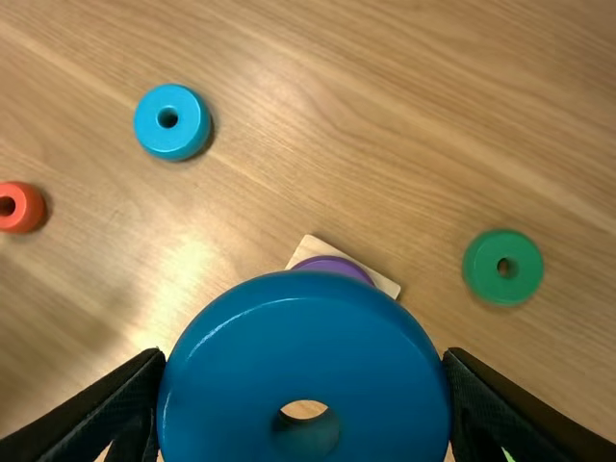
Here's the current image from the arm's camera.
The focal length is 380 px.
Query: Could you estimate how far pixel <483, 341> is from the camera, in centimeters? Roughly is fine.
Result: About 29 cm.
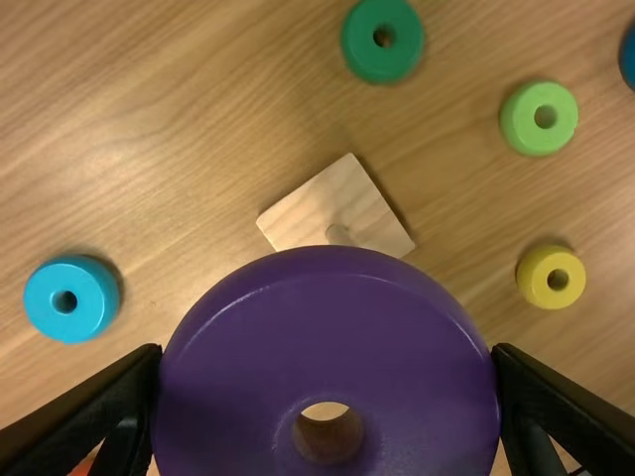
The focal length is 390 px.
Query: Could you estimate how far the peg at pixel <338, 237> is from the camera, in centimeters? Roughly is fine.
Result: About 27 cm.
